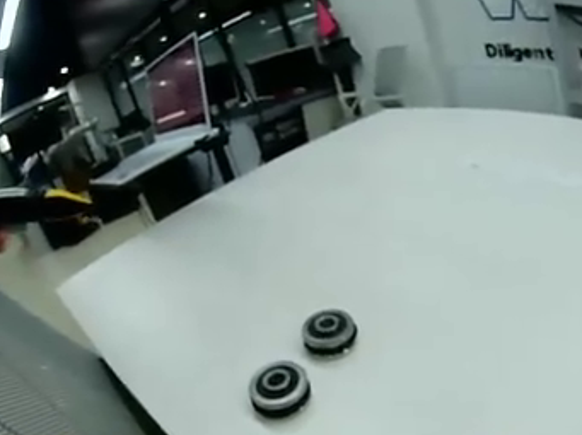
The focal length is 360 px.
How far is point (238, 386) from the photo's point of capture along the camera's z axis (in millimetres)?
254

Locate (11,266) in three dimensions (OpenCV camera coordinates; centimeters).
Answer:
(-314.6, 45.2, 316.0)

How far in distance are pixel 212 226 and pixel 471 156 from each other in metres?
0.486

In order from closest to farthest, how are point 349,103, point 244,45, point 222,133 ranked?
point 222,133 < point 349,103 < point 244,45

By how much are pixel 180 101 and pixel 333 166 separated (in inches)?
16.51

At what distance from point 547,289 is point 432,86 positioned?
7.305ft

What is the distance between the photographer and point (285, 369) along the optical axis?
0.235 metres

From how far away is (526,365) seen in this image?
0.662 ft

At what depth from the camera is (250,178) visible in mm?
777

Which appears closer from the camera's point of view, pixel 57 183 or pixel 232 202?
pixel 232 202

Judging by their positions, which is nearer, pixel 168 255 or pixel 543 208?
pixel 543 208

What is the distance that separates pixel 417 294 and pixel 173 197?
2625mm

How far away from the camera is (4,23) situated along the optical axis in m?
2.035

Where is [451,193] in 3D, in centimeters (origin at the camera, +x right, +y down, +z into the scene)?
(23.0, -4.0, 48.2)

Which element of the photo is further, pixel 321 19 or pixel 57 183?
pixel 57 183

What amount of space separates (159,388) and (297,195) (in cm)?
40.8

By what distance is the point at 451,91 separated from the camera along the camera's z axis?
1.229m

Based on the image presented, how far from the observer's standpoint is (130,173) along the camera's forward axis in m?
0.696

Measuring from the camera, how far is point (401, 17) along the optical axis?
2079 millimetres

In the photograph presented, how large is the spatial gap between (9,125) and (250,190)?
526.9cm

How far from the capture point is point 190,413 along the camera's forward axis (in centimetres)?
23.4

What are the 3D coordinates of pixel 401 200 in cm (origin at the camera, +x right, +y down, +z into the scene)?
(15.7, -2.7, 49.6)

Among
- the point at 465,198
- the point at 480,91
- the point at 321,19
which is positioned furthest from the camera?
the point at 321,19
